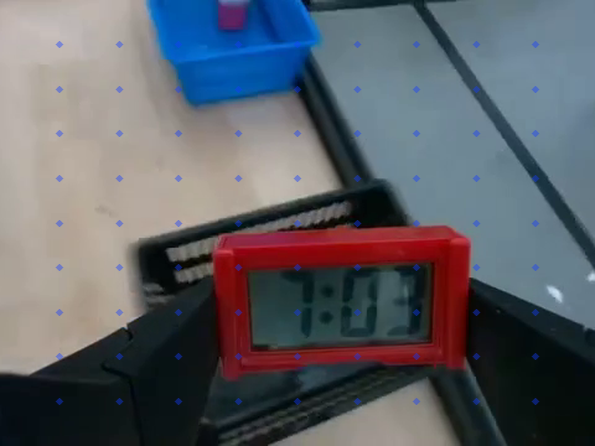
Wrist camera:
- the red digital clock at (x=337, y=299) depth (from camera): 9.3 centimeters
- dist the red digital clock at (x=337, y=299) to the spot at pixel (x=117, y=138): 22.8 centimeters
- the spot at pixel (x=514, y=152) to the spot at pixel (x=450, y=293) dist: 155.8 centimeters
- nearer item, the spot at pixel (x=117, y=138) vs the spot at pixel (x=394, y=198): the spot at pixel (x=394, y=198)
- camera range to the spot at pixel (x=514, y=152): 143.5 centimeters
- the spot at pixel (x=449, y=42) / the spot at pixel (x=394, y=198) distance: 171.0 centimeters
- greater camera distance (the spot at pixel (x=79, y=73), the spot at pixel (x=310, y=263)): the spot at pixel (x=79, y=73)
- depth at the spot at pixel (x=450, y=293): 9.2 centimeters
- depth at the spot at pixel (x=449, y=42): 165.3 centimeters
